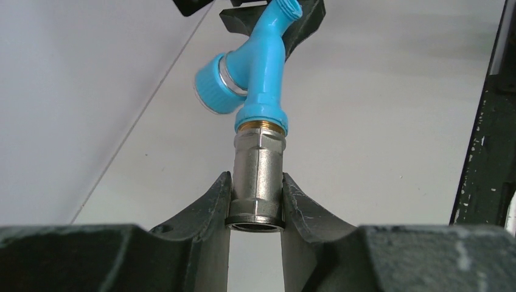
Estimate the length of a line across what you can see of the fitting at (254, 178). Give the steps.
True size: about 2.4 cm
Edges: (233, 178), (282, 180)
Apparent size = sqrt((282 - 233)^2 + (180 - 178)^2) = 49 px
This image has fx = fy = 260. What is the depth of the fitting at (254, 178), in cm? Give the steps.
Depth = focal length * true size / apparent size = 260 * 2.4 / 49 = 12.7 cm
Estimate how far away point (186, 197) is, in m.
0.533
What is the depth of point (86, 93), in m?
0.614
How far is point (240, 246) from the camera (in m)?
0.443
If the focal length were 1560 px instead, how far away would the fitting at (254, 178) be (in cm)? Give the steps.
Depth = focal length * true size / apparent size = 1560 * 2.4 / 49 = 76.4 cm
